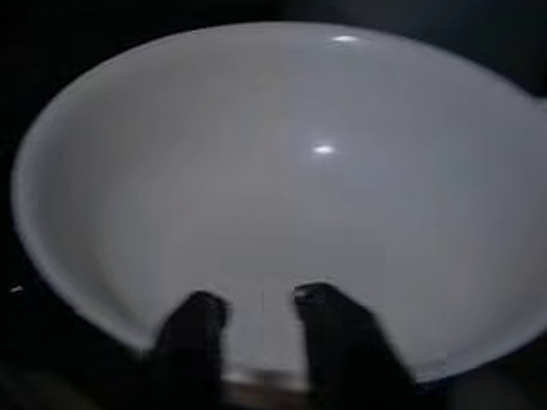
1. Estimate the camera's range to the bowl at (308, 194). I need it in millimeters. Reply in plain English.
The camera sees the bowl at (308, 194) at a depth of 265 millimeters.
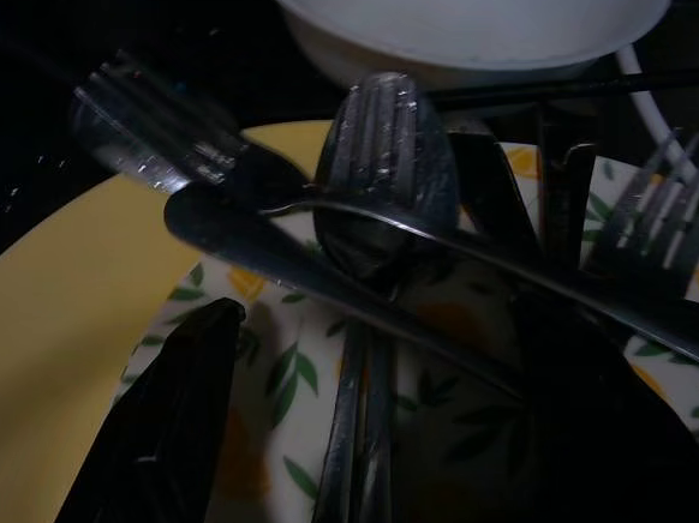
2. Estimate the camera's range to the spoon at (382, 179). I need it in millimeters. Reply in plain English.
The camera sees the spoon at (382, 179) at a depth of 107 millimeters.
